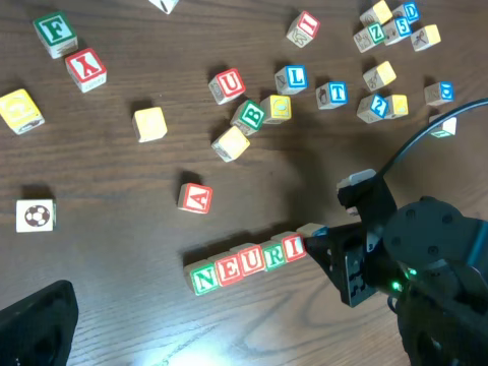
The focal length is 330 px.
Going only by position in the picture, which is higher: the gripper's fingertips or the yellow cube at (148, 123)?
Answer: the yellow cube at (148, 123)
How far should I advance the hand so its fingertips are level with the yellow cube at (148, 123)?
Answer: about 29cm
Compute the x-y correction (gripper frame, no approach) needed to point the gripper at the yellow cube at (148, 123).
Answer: left by 9cm, down by 3cm
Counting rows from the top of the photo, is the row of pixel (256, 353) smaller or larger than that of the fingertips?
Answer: larger
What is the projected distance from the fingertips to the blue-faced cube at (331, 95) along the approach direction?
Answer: about 40cm
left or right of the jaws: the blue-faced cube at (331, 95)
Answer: right
